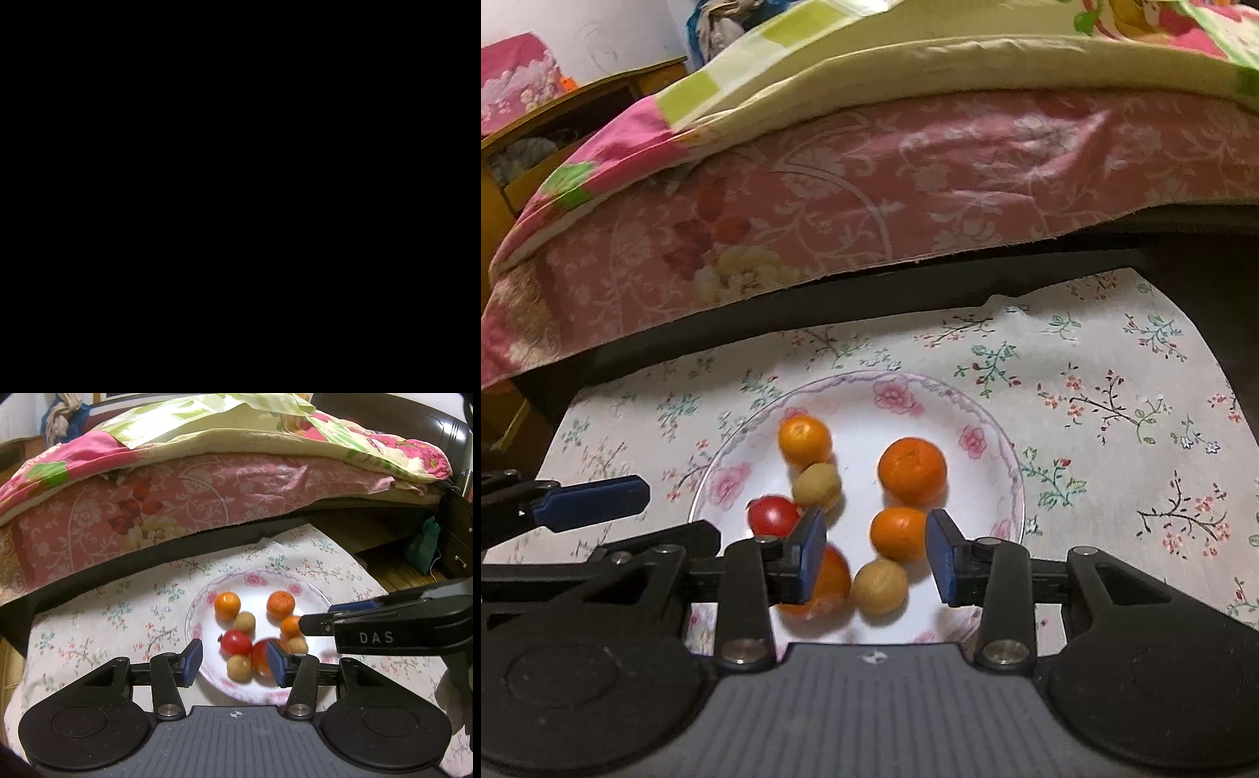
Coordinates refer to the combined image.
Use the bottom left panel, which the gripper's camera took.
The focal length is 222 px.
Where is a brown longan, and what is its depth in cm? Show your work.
Pixel: (239, 667)
Edge pixels: (227, 671), (252, 668)
Apparent size = √((252 − 227)² + (671 − 668)²) = 25 px
True size ≈ 2.5 cm
Depth = focal length × true size ÷ apparent size = 222 × 2.5 ÷ 25 = 22.2 cm
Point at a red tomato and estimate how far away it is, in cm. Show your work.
Pixel: (236, 643)
Edge pixels: (220, 643), (252, 643)
Apparent size = 252 − 220 = 32 px
True size ≈ 3.3 cm
Depth = focal length × true size ÷ apparent size = 222 × 3.3 ÷ 32 = 22.9 cm
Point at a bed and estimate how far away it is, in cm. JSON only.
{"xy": [206, 490], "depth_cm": 29.7}
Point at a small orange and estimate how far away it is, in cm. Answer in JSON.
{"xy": [226, 606], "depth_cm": 25.4}
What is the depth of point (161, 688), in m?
0.073
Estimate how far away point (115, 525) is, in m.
0.259
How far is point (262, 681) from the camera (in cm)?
22.1
